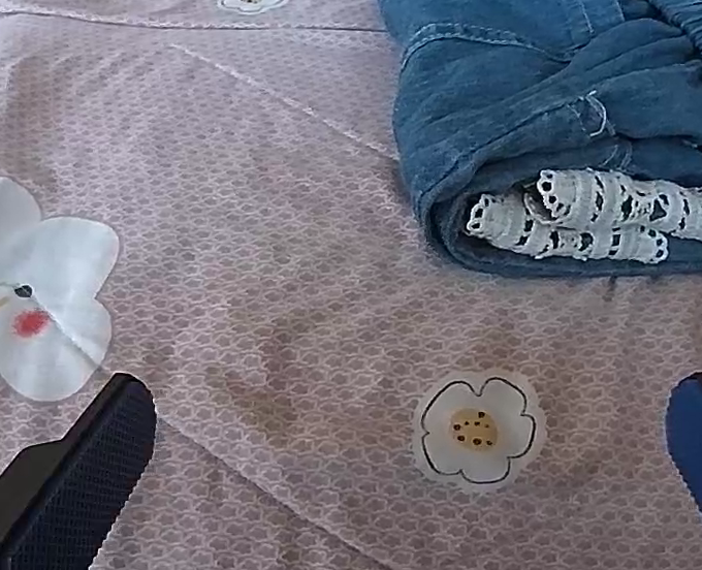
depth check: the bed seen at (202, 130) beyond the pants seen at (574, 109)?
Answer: yes
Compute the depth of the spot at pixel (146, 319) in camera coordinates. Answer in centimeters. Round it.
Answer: 18
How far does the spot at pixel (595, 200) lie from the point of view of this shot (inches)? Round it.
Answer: 7
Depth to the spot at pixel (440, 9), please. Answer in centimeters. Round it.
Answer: 20
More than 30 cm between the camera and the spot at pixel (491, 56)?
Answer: no
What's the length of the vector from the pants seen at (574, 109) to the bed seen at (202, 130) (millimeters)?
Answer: 131
